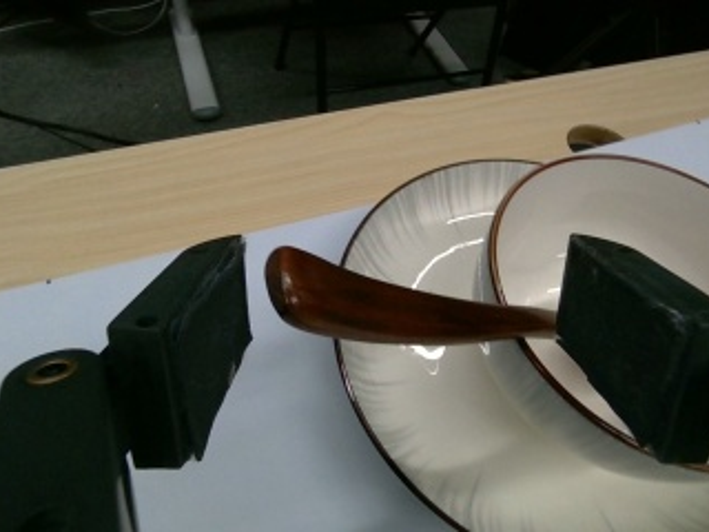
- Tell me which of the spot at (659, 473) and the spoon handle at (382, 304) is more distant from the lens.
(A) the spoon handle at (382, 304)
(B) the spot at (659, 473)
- (B) the spot at (659, 473)
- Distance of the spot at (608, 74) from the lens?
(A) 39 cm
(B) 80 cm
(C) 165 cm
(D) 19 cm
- (A) 39 cm
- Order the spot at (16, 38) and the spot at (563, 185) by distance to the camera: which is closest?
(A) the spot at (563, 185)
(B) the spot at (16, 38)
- (A) the spot at (563, 185)
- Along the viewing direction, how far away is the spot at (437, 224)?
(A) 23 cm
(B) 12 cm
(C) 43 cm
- (A) 23 cm
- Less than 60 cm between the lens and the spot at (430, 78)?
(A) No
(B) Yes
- (A) No
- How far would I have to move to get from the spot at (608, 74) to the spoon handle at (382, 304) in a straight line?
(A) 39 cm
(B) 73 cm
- (A) 39 cm
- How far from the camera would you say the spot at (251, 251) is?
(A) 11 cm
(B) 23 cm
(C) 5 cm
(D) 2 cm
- (B) 23 cm
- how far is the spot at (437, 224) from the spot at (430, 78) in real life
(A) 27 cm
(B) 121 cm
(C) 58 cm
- (B) 121 cm
